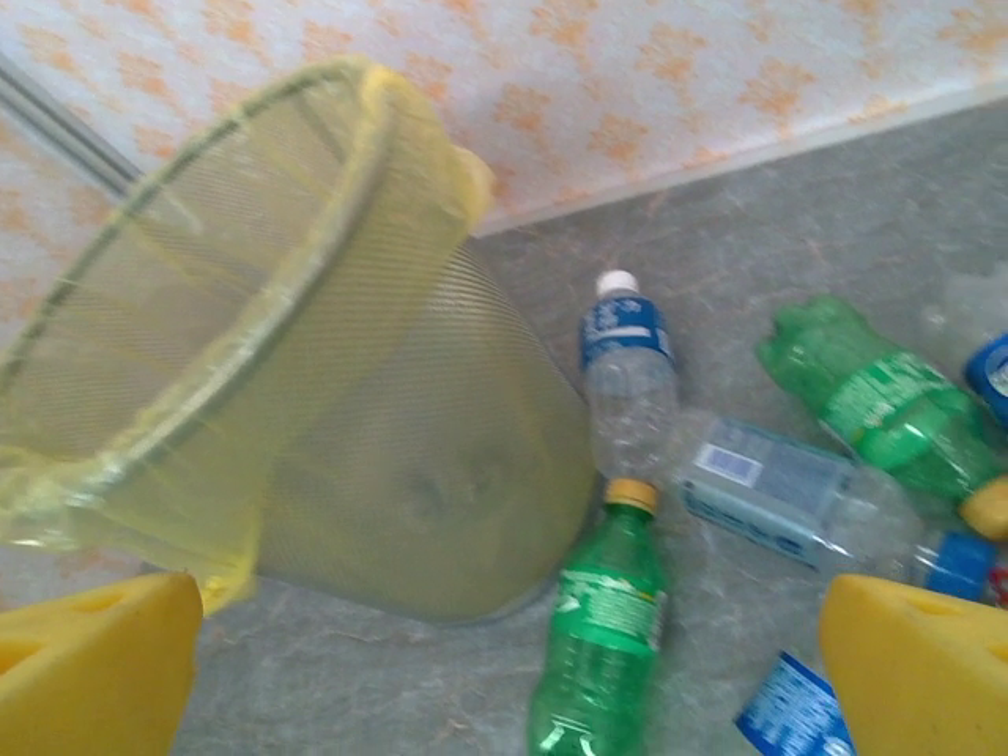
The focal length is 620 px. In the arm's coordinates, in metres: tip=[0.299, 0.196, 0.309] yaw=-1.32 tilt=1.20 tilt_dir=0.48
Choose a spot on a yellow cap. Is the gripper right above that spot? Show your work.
Yellow cap: pixel (632, 495)
Spot straight below the gripper: below the image
Gap right in the image ≈ -0.059 m
Gap up in the image ≈ 0.146 m
Image right, in the arm's axes = (cos(yaw), sin(yaw)) = (cos(-1.32), sin(-1.32)) = (0.248, -0.969)
Image up, in the arm's axes = (-sin(yaw), cos(yaw)) = (0.969, 0.248)
Move = gap right * image right + gap up * image up = -0.059 * (0.248, -0.969) + 0.146 * (0.969, 0.248) = (0.127, 0.093) m
New position = tip + move = (0.299, 0.196) + (0.127, 0.093) = (0.426, 0.289) m
Length of the move = sqrt(0.127^2 + 0.093^2) = 0.157 m
Lined up (within 0.02 m)? 0.157 >= 0.02, so no
